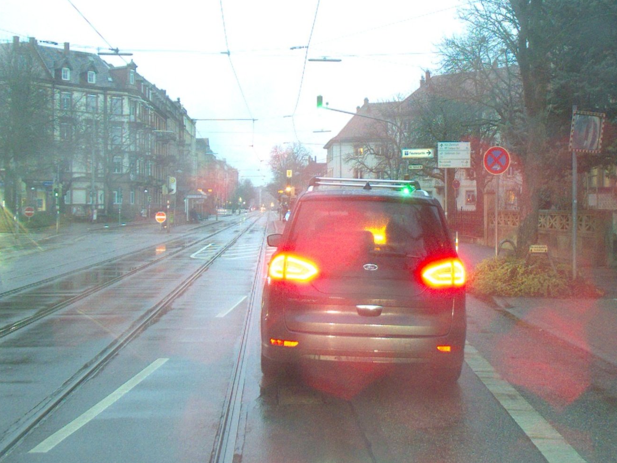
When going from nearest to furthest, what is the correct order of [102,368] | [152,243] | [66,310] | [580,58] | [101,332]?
[102,368] → [101,332] → [66,310] → [580,58] → [152,243]

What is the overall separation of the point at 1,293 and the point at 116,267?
32.5 m

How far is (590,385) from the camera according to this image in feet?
23.1

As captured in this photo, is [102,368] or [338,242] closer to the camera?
[338,242]

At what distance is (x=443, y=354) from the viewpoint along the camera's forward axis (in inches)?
240

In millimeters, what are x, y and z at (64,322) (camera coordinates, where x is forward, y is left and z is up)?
(10688, 3354, -1193)

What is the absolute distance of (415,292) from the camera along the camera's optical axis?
613 centimetres

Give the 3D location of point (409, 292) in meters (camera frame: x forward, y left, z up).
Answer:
(6.10, -0.82, -0.47)

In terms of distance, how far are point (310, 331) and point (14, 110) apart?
5501cm

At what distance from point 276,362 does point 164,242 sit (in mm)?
41707

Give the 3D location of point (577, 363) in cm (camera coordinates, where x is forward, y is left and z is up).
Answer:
(812, -290, -135)

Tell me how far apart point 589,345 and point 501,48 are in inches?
344

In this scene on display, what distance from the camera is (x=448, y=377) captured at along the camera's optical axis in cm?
613

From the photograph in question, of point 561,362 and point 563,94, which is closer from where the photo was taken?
point 561,362

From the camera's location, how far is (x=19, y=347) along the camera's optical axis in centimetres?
871

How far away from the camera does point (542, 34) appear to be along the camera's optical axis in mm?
16325

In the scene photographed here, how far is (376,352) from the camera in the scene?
604cm

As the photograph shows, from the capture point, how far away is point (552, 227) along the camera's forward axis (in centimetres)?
2322

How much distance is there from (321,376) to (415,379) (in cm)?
81

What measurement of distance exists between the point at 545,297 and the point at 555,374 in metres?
6.27

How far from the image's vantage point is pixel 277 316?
6167 millimetres

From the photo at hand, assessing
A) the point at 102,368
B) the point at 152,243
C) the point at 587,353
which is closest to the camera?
the point at 102,368

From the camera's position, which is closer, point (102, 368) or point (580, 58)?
point (102, 368)
